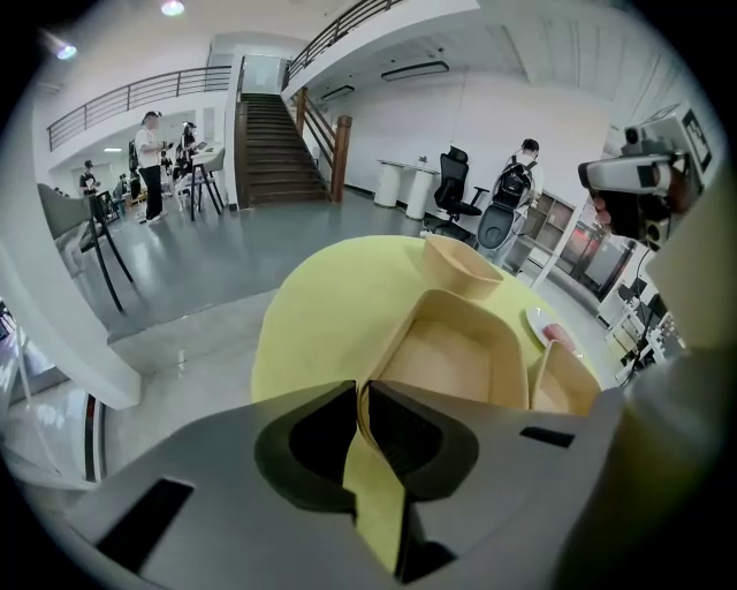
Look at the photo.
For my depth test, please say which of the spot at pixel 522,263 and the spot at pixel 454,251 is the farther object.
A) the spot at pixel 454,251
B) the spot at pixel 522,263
B
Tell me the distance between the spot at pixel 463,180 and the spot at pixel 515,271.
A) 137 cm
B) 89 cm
A
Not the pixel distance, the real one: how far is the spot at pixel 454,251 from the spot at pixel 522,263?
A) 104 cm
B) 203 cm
B
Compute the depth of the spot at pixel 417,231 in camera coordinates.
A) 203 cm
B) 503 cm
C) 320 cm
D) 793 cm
A
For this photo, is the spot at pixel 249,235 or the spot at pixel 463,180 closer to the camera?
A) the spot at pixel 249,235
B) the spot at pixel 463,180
A
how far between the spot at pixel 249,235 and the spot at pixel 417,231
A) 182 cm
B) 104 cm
A
